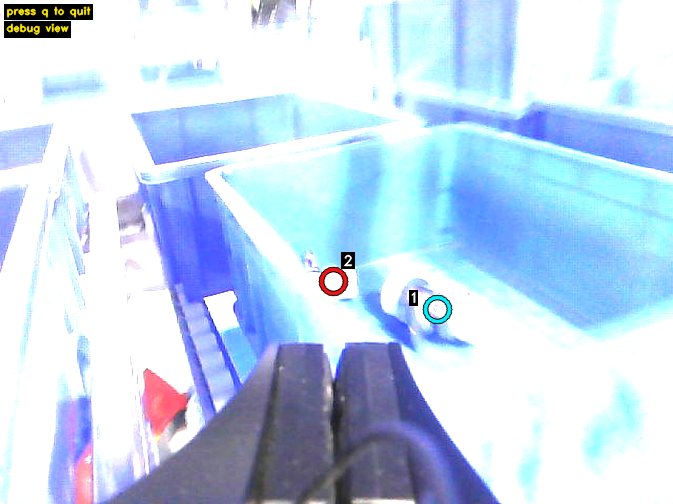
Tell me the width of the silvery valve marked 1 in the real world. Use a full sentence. The breadth of the silvery valve marked 1 is about 4.1 cm.
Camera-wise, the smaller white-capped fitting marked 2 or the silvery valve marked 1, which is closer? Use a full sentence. The nearer to the camera, of the smaller white-capped fitting marked 2 and the silvery valve marked 1, is the silvery valve.
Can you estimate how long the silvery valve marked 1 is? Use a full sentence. The longest measurement of the silvery valve marked 1 is around 10.6 cm.
